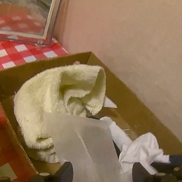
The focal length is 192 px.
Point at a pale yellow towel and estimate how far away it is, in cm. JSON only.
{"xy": [62, 88], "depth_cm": 27.3}
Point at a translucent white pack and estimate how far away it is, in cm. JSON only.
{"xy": [90, 152], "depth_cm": 22.8}
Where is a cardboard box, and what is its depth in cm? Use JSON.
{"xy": [1, 85], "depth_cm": 28.3}
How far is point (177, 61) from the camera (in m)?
0.29
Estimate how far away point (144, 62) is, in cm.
34.3
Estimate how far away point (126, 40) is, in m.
0.35
